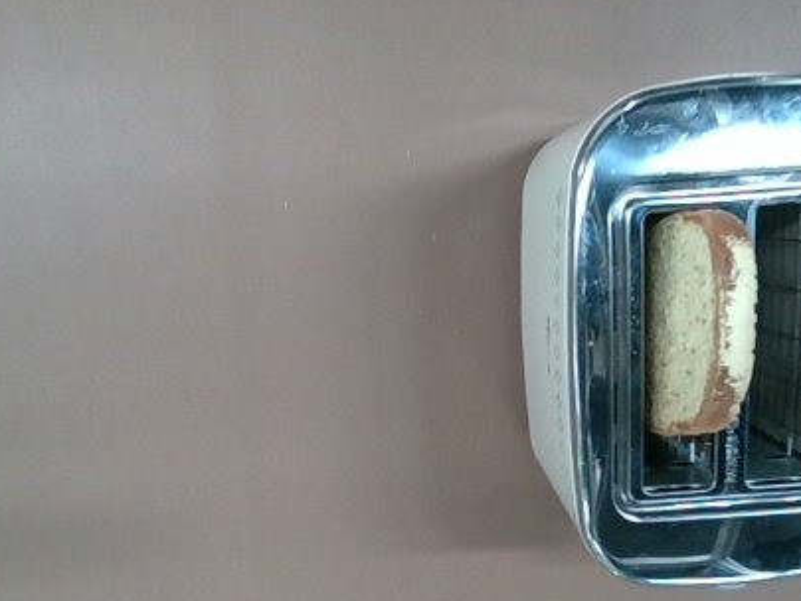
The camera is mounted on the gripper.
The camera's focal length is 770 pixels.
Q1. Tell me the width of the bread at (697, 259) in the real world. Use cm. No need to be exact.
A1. Roughly 5 cm.

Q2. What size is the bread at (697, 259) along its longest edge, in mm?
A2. Roughly 103 mm.

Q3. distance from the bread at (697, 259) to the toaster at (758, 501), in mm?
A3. Roughly 131 mm.

